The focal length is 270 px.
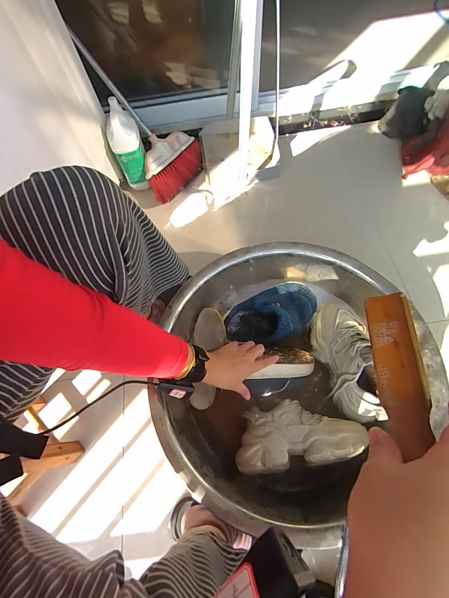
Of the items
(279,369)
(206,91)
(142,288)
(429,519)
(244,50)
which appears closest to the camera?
(429,519)

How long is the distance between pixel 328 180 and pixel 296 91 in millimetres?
448

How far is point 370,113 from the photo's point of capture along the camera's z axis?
1111 millimetres

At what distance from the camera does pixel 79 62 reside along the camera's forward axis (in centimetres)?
72.6

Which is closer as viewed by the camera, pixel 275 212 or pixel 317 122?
pixel 275 212

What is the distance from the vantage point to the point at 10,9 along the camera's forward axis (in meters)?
0.485

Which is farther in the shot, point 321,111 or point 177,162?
point 321,111

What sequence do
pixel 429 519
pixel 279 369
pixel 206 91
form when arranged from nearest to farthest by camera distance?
pixel 429 519 → pixel 279 369 → pixel 206 91

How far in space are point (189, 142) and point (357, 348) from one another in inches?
36.04

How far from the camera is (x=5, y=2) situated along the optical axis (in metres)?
0.473

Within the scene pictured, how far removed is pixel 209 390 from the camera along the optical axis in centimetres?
63.5

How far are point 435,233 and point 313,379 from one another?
0.640 meters

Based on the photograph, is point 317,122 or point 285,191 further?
point 317,122

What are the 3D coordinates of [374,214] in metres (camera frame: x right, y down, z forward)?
(0.481, -0.273, 0.854)

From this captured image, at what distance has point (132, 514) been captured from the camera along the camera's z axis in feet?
1.903

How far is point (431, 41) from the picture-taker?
1249mm

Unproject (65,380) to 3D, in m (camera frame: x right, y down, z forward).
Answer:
(-0.419, 0.216, 0.701)

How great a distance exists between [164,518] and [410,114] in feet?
4.594

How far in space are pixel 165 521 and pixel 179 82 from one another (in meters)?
1.690

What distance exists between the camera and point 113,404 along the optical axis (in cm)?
67.2

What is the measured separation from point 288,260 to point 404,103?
2.521ft

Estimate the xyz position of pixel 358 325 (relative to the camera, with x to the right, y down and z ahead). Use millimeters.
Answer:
(307, 61, 609)

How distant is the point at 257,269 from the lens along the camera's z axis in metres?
0.685
